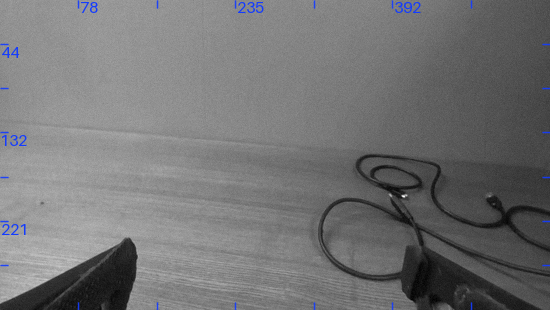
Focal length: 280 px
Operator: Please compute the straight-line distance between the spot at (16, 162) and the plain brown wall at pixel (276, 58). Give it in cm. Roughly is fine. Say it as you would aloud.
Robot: Fifty-two centimetres
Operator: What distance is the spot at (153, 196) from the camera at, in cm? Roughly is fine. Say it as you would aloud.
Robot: Forty-four centimetres
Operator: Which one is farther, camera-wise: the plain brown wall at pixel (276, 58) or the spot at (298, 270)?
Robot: The plain brown wall at pixel (276, 58)
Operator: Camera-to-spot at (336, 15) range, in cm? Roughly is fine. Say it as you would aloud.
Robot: Fifty-two centimetres
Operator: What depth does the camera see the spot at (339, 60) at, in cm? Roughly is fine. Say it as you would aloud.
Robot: Fifty-five centimetres
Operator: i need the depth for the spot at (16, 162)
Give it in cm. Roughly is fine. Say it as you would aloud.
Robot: Fifty-one centimetres
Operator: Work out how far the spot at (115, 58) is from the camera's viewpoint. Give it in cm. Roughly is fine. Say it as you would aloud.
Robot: Sixty centimetres
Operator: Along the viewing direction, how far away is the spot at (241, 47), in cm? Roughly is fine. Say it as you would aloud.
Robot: Fifty-six centimetres
